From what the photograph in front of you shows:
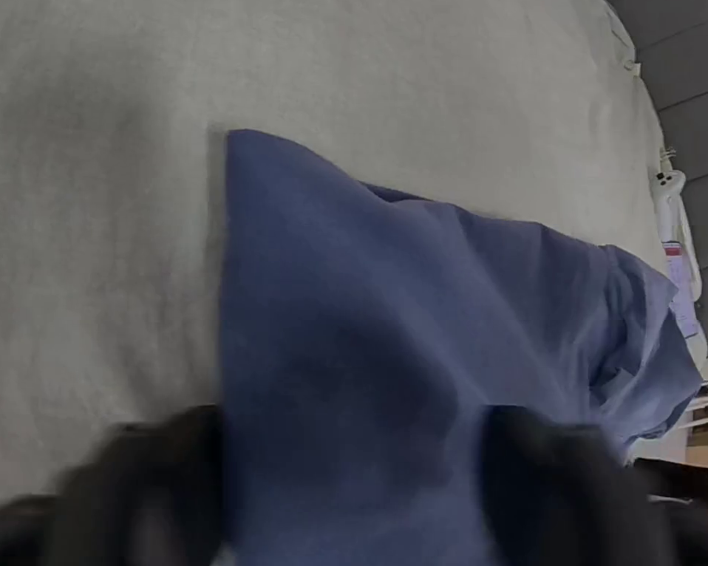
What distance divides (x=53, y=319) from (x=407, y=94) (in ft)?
0.56

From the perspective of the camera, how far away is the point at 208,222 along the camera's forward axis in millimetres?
112

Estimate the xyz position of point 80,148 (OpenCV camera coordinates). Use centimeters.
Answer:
(-7.1, -3.2, 8.9)

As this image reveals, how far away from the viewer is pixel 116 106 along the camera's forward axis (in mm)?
96

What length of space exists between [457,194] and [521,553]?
0.16 metres

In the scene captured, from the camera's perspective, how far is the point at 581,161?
1.126 ft

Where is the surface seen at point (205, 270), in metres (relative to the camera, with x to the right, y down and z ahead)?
(-0.040, -0.003, 0.110)

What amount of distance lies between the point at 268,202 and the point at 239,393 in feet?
0.18

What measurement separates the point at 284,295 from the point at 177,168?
0.157 feet

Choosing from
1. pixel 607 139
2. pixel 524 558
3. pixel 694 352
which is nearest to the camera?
pixel 524 558

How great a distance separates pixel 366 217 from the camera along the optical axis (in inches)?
5.18

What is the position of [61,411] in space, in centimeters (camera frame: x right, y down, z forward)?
(-6.7, 3.2, 8.0)

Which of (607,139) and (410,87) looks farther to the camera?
(607,139)

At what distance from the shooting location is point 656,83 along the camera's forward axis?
635mm

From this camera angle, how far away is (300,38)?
0.14 metres

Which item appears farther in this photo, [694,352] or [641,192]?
[694,352]

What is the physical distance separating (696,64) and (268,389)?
948 mm

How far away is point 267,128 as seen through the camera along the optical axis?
0.13 meters

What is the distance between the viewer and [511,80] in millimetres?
268

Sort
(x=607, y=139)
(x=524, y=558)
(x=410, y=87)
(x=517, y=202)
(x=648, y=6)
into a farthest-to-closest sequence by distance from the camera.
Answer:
(x=648, y=6) > (x=607, y=139) > (x=517, y=202) > (x=410, y=87) > (x=524, y=558)

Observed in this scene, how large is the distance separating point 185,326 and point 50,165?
0.177 ft

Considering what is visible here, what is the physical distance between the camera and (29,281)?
7.9 centimetres

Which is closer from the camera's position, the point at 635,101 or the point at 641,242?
the point at 641,242
